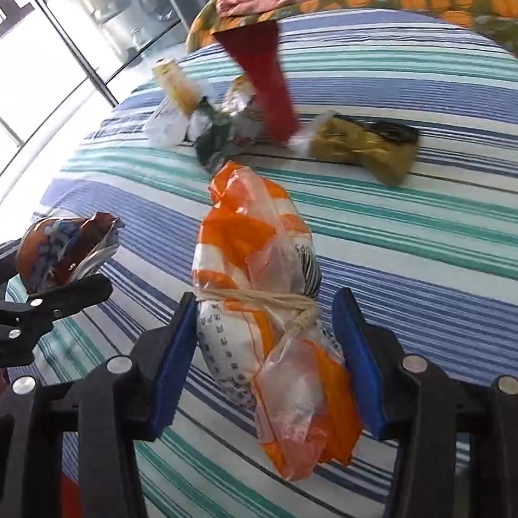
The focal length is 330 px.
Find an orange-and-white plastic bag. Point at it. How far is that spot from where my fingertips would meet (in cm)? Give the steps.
Where the fingertips would meet: at (266, 313), depth ≈ 12.9 cm
Orange-and-white plastic bag: at (268, 350), depth ≈ 10.2 cm
Forward = object depth − fingertip depth = 10.2 − 12.9 = -2.7 cm
Right of the fingertips ≈ 0.0 cm
Down from the fingertips ≈ 0.5 cm
Straight-line distance = √(forward² + right² + down²) = √((-2.7)² + 0.0² + 0.5²) = 2.7 cm
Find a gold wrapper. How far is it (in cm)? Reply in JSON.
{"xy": [340, 140], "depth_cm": 22.3}
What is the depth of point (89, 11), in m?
2.371
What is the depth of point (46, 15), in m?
1.138
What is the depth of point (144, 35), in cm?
243.8
